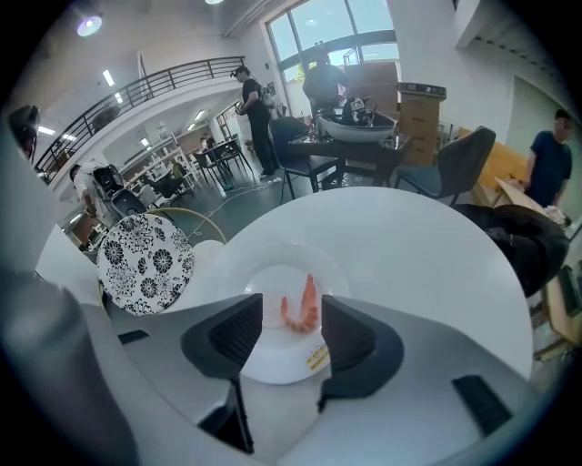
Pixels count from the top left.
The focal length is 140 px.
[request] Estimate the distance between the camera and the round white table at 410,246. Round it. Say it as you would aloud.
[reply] Seventeen centimetres.
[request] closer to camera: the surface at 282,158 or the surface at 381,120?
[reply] The surface at 381,120.
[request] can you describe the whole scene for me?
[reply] two dark gripper fingers are over a white plate holding a shrimp-like item on a round white table, with a black and white floral round thing off to the left. behind it is a large indoor space with chairs, stacked cardboard boxes and a few people. there's a curved railing up high on the left and tall windows at the back.
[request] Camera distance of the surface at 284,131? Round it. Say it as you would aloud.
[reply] One hundred three centimetres.
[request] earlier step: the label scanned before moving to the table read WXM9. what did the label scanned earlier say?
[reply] it said WXM9
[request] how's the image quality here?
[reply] it's bright but a bit soft and hazy, with fisheye distortion and dark corners.
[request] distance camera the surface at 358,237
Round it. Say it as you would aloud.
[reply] Twenty centimetres.
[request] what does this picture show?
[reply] a gripper is reaching over a white table toward a plate with an orange-pink shrimp on it, in a big bright room with people in the background.
